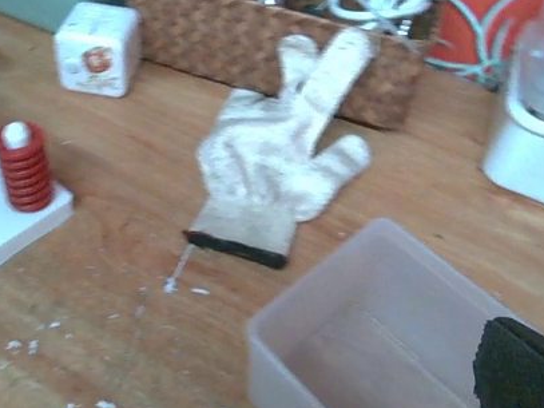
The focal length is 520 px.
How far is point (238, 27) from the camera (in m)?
0.423
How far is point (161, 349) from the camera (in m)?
0.291
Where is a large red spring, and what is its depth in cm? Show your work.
Location: (19, 142)
Edge pixels: (1, 171), (47, 162)
Span in pixels = sqrt((47 - 1)^2 + (171 - 162)^2) = 47 px
Physical span ≈ 2.6 cm
Distance = focal length * physical span / span in pixels = 520 * 2.6 / 47 = 28.8 cm
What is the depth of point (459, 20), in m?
0.537
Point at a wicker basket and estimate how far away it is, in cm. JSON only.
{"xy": [214, 35], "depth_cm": 43.6}
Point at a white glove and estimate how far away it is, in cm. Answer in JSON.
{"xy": [265, 182], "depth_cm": 37.6}
